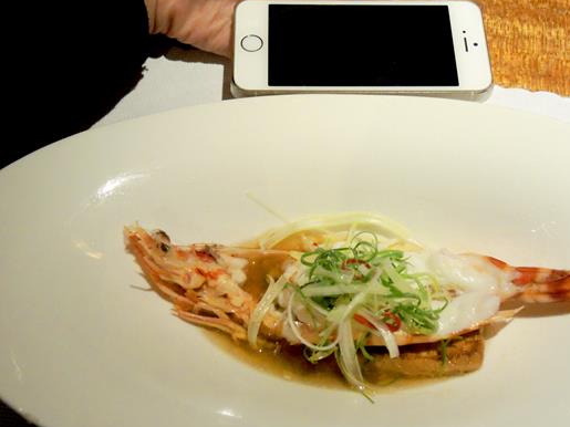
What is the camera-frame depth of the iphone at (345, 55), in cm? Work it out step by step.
Edges: (233, 48), (487, 48)
Physical size parallel to the image plane: about 12.5 cm
Apparent size = 487 - 233 = 254 px
Focal length: about 810 px
Distance from the camera = focal length * physical size / apparent size = 810 * 12.5 / 254 = 39.9 cm
